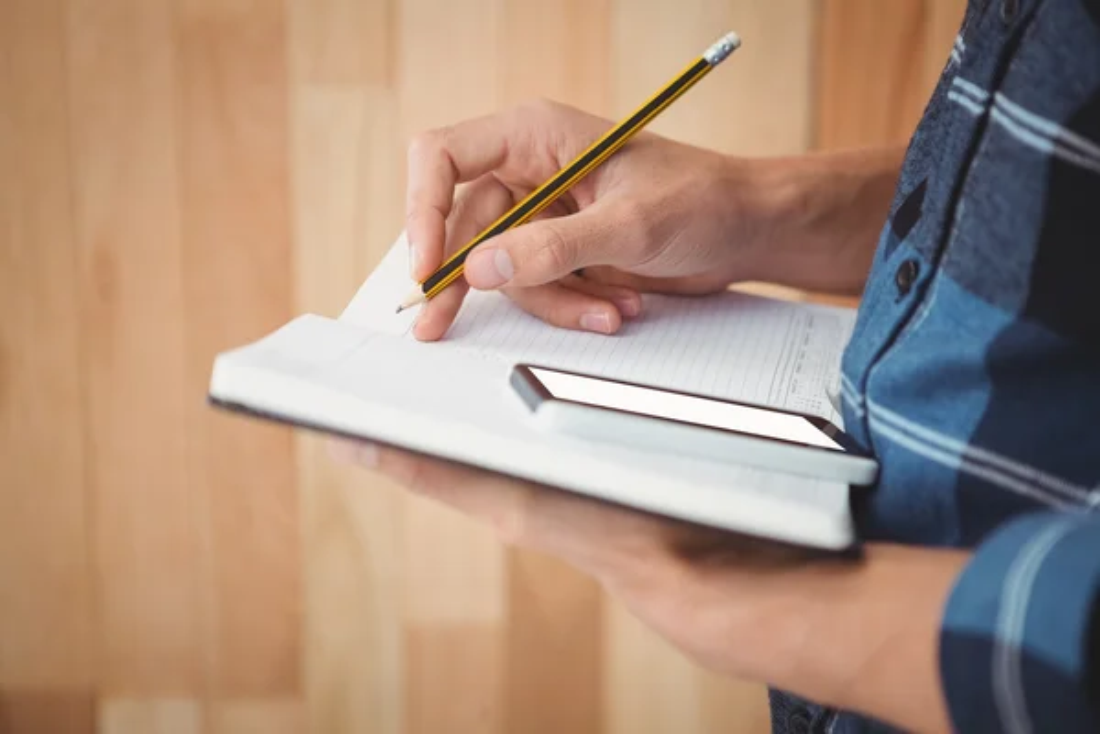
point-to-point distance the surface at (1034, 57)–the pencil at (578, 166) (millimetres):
188
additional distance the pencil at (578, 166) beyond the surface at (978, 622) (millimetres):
198
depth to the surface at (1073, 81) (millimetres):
410
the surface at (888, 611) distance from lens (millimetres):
393
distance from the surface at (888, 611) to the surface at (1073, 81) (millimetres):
152
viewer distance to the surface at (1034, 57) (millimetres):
422
